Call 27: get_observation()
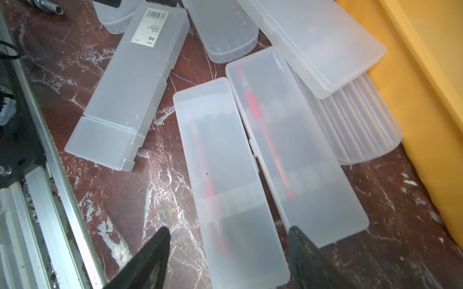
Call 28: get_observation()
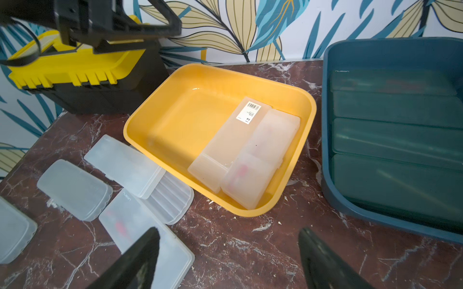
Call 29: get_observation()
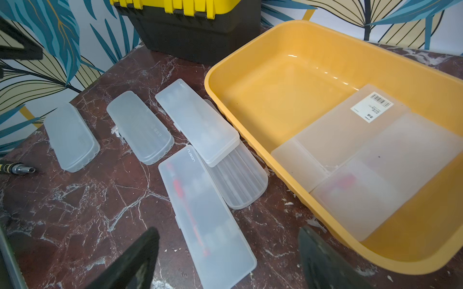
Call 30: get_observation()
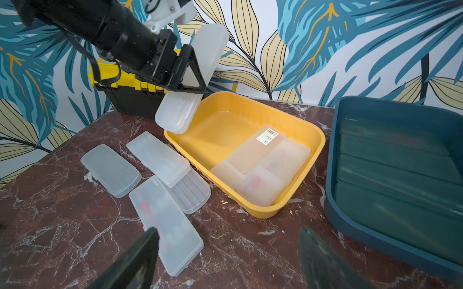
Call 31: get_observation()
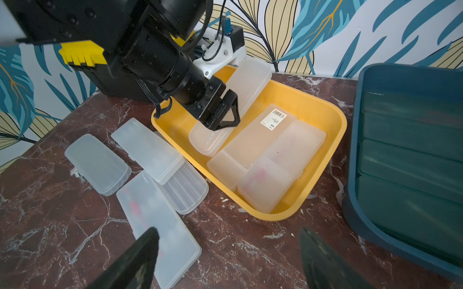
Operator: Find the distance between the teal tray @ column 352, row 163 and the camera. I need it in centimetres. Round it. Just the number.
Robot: 24
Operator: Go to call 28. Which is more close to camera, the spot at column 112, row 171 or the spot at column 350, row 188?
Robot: spot at column 350, row 188
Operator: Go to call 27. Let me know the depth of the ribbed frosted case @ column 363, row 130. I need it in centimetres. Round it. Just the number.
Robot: 17
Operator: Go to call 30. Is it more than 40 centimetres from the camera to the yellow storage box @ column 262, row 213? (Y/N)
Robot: N
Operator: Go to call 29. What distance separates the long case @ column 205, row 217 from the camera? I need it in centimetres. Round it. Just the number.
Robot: 23
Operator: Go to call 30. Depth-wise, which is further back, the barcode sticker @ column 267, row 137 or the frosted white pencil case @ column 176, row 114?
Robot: barcode sticker
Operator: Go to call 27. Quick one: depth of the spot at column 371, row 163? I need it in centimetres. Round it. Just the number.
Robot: 18
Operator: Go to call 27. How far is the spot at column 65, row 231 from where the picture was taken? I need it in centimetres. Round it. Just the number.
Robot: 18
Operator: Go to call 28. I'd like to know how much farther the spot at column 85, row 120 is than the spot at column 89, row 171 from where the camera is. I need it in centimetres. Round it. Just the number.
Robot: 11
